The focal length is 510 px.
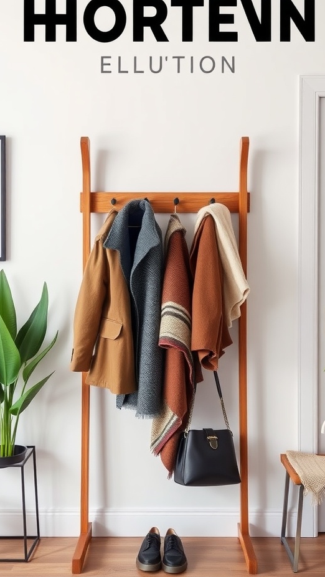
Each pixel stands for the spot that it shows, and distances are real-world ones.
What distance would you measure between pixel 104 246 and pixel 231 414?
3.01ft

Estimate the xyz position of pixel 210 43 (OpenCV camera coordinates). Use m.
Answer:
(0.20, -1.04, 2.13)

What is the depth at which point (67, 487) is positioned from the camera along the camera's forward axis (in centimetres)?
220

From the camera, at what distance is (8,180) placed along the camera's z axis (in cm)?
218

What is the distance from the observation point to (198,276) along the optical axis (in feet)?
6.33

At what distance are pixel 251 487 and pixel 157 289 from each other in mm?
978

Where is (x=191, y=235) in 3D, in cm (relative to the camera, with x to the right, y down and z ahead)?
(12, -23, 217)

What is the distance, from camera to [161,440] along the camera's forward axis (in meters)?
1.98

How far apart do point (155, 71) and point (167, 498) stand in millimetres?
1826

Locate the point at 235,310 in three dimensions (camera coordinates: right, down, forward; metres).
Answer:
(0.29, 0.09, 2.02)

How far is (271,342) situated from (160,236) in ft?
2.22

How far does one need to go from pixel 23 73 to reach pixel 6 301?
98 cm

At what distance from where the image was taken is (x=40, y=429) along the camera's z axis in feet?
7.23

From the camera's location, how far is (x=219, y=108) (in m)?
2.15

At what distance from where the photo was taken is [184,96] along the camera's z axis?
7.04 ft

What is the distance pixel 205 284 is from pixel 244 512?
3.18 ft

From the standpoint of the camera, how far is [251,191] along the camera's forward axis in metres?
2.17

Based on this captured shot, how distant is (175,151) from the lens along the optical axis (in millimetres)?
2152
